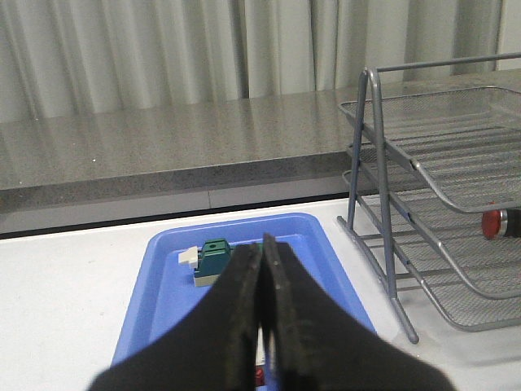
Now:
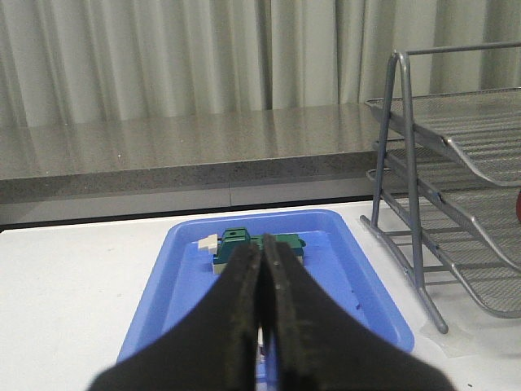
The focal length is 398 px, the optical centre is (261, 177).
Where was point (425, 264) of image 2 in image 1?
[396, 271]
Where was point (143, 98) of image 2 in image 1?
[116, 90]
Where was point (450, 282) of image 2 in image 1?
[420, 287]
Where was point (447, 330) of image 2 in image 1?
[417, 340]
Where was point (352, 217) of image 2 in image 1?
[329, 217]
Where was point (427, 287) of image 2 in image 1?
[399, 293]
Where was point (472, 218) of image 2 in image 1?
[438, 243]
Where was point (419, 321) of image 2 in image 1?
[392, 331]
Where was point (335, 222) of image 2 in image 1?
[313, 226]
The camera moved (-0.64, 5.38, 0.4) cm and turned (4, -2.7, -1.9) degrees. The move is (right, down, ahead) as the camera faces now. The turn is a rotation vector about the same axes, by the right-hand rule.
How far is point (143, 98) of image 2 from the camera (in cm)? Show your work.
Match in image 1: (116, 90)
Lens distortion: small
Without the rotation = (116, 90) rotated by (-4, 2.7, 1.9) degrees = (141, 116)
Parallax in y = 116 - 98 = 18 px
Pixels from centre = 116 - 177 = -61 px
Depth = (focal length × move down - pixels from centre × move ahead) / parallax = (398 × 5.38 - (-61) × 0.4) / 18 = (2141.24 - (-24.4)) / 18 = 2165.64 / 18 = 120.3 cm
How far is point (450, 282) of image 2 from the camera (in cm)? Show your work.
Match in image 1: (420, 287)
Lens distortion: small
Without the rotation = (420, 287) rotated by (-4, 2.7, 1.9) degrees = (442, 326)
Parallax in y = 326 - 282 = 44 px
Pixels from centre = 326 - 177 = 149 px
Depth = (focal length × move down - pixels from centre × move ahead) / parallax = (398 × 5.38 - 149 × 0.4) / 44 = (2141.24 - 59.6) / 44 = 2081.64 / 44 = 47.3 cm
